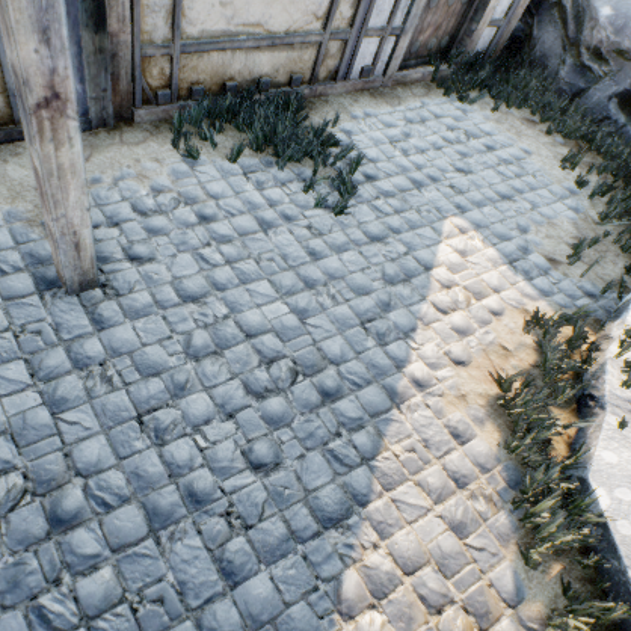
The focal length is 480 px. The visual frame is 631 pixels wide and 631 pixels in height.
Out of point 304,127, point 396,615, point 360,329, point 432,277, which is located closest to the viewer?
point 396,615

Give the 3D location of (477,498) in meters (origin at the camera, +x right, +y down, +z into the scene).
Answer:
(1.14, 1.32, 3.46)

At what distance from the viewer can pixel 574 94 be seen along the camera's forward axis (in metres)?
7.79

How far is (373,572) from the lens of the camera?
2912 millimetres

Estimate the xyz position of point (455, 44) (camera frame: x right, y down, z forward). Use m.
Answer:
(1.82, -3.60, 7.31)

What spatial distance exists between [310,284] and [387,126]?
2942mm

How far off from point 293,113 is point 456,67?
3.04 meters

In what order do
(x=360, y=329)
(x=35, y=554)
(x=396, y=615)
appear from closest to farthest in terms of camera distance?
1. (x=35, y=554)
2. (x=396, y=615)
3. (x=360, y=329)

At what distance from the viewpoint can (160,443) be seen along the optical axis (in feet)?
9.89

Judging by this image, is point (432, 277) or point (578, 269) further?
point (578, 269)

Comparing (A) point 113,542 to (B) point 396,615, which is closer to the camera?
(A) point 113,542

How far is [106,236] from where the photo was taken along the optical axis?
3963 mm

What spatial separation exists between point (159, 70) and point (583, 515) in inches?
207

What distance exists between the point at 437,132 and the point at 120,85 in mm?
3799

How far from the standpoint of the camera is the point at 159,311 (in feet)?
12.0

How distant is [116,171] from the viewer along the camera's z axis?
14.7 feet

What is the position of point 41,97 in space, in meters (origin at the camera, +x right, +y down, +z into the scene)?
(-1.38, -1.08, 2.42)

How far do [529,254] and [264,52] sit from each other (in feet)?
11.4

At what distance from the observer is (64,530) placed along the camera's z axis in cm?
252

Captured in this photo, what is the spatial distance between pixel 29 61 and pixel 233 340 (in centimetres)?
210

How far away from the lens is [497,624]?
2.95 meters

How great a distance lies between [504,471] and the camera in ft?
12.1
